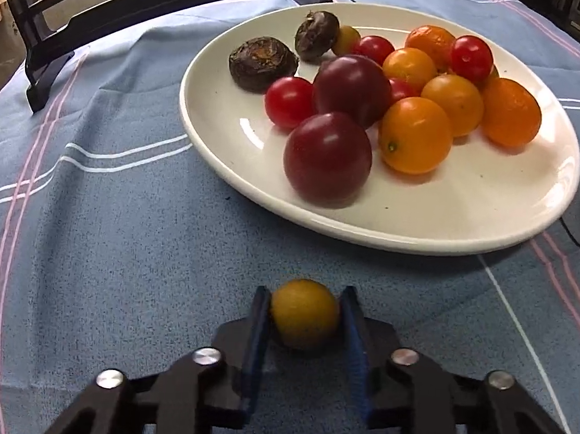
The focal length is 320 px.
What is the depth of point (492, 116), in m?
0.156
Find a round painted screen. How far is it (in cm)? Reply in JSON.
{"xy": [163, 6], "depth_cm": 28.0}
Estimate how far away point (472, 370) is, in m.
0.107
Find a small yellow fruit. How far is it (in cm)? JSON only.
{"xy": [304, 313], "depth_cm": 10.5}
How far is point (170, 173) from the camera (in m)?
0.171
